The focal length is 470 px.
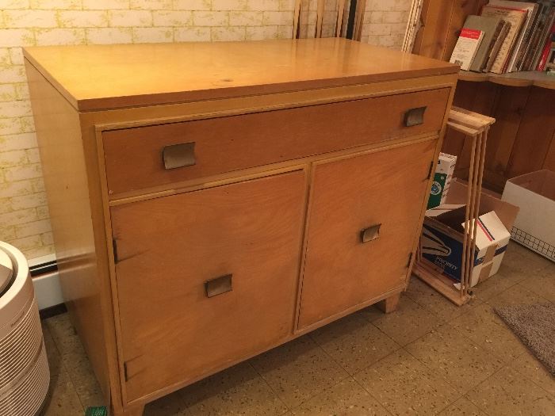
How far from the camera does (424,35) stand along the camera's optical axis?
2143 mm

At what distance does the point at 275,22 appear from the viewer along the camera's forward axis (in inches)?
64.6

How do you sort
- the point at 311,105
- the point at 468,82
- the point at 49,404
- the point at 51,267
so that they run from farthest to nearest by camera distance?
the point at 468,82 → the point at 51,267 → the point at 49,404 → the point at 311,105

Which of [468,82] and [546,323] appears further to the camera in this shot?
[468,82]

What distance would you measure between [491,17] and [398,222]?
4.13 feet

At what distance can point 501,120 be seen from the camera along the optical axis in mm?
2654

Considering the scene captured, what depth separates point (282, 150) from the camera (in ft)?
3.69

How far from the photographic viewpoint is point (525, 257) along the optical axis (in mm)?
2199

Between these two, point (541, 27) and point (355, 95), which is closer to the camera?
point (355, 95)

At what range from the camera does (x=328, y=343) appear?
163 centimetres

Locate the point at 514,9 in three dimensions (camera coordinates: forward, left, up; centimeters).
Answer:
(214, -107, 90)

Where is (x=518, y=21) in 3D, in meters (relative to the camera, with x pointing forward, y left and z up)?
(2.13, -1.08, 0.84)

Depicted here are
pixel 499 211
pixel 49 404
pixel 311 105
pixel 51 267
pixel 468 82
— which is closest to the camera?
pixel 311 105

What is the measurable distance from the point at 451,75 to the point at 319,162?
1.67ft

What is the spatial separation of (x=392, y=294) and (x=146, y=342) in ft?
3.05

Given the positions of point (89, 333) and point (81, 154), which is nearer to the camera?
point (81, 154)

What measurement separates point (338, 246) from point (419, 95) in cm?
49

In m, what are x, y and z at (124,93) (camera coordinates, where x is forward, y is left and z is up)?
(0.86, 0.28, 0.21)

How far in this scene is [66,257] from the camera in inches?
52.7

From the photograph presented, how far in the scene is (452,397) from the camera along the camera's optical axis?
1452 mm

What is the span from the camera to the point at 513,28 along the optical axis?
2.15 m

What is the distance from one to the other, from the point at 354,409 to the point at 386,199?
63 cm

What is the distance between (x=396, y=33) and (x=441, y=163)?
0.58 metres
